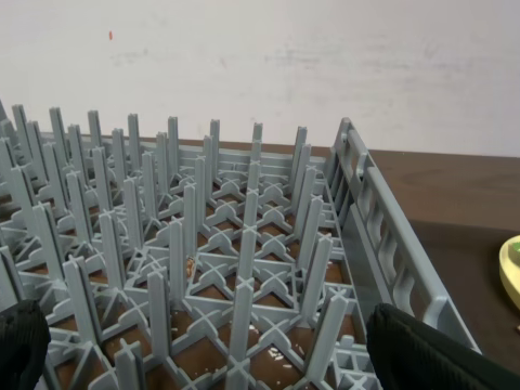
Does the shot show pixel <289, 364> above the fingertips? No.
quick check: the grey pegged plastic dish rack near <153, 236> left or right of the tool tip It's left for the grey pegged plastic dish rack near <153, 236>.
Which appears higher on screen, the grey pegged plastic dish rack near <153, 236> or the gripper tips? The grey pegged plastic dish rack near <153, 236> is higher in the picture.
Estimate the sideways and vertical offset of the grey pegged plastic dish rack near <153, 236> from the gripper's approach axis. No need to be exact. The in-plane displacement from the gripper axis to the grey pegged plastic dish rack near <153, 236> amounts to 6 centimeters left and 13 centimeters down.
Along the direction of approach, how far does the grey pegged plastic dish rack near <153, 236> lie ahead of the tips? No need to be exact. About 25 centimeters, forward only.
